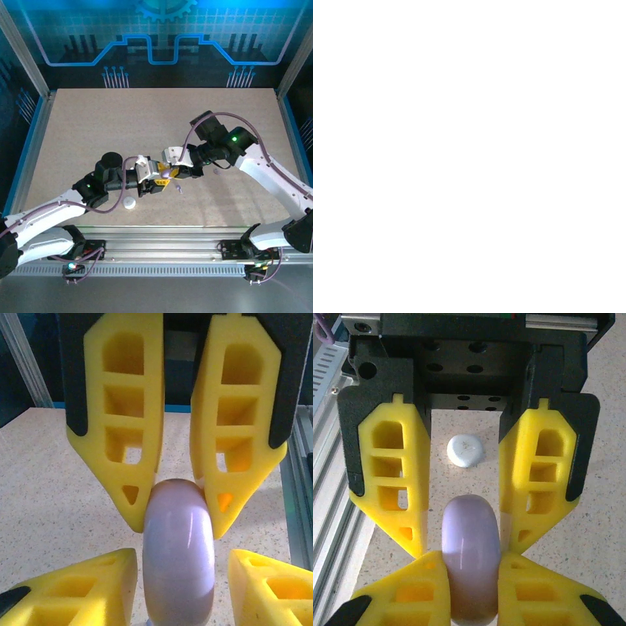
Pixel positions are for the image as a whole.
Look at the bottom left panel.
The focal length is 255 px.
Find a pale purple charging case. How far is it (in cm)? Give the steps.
Location: (179, 528)
Edge pixels: (142, 552), (214, 552)
Size in the image = 214 − 142 = 72 px
Physical size ≈ 1.9 cm
Distance from the camera = focal length × physical size / size in the image = 255 × 1.9 / 72 = 6.7 cm
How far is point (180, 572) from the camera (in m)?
0.06
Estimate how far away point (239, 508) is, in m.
0.08
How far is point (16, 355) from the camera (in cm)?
69.7
